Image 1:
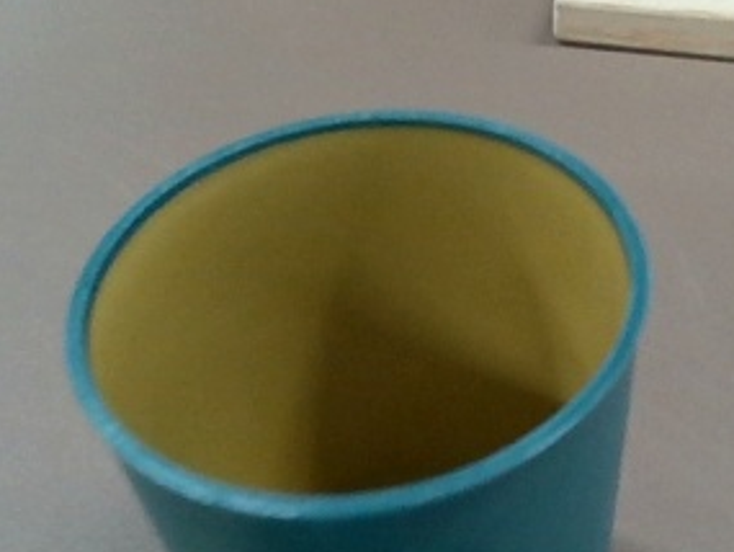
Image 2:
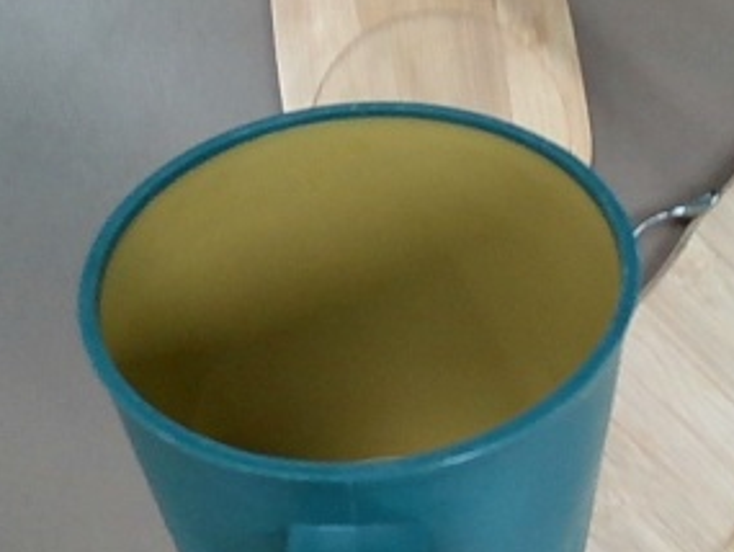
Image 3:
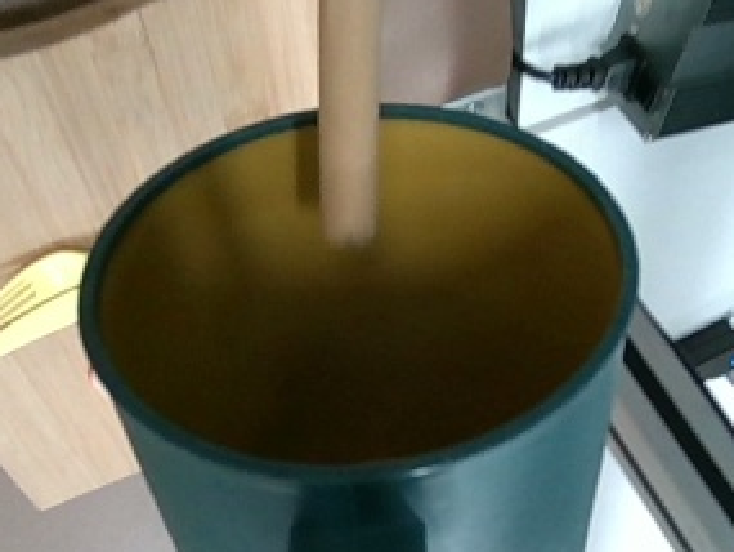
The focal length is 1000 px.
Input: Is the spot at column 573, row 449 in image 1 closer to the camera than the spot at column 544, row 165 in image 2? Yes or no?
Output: Yes.
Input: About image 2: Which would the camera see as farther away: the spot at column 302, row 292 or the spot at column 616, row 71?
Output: The spot at column 616, row 71.
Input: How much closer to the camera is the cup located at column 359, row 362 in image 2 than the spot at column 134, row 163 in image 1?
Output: 0.168 m.
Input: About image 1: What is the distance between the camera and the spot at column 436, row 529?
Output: 0.110 m.
